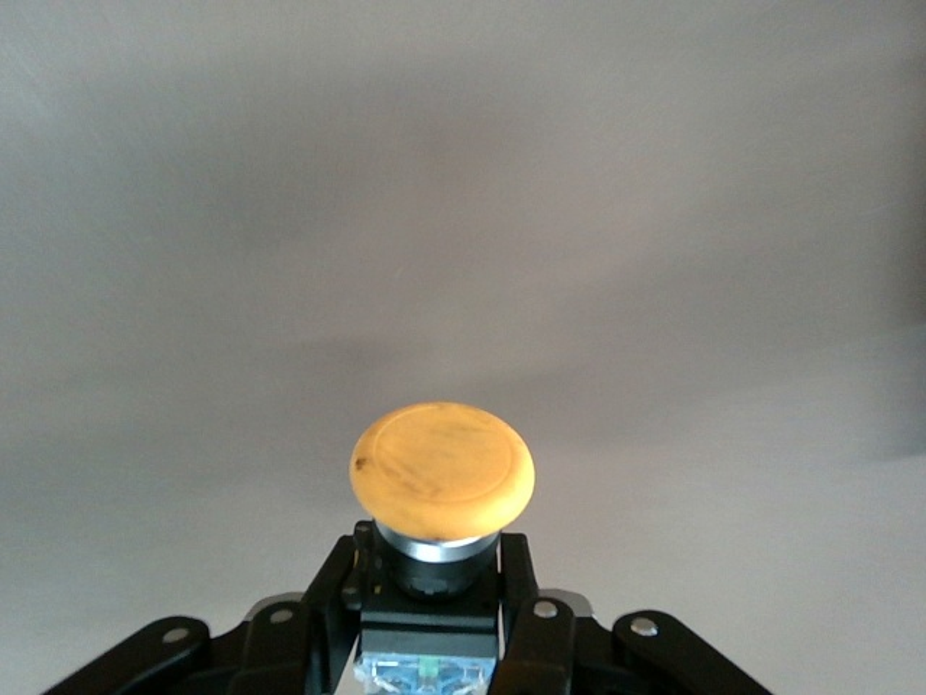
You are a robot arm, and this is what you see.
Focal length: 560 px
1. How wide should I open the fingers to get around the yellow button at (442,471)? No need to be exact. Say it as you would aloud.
four centimetres
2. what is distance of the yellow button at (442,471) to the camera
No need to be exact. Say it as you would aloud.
twelve centimetres
